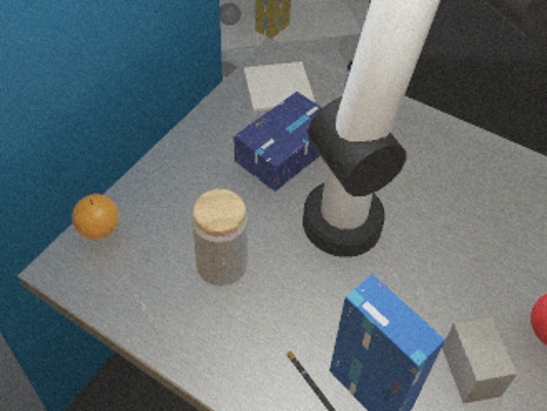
Pixel (414, 390) and the jar at (220, 237) sit about 26.8 cm from each other.
Comparing pixel (235, 158) and the jar at (220, 237), the more distant object is pixel (235, 158).
When pixel (499, 388) and pixel (93, 401) are compared by camera distance, the farther is pixel (93, 401).
Between pixel (414, 390) and pixel (330, 302), the one that lies farther from the camera is pixel (330, 302).
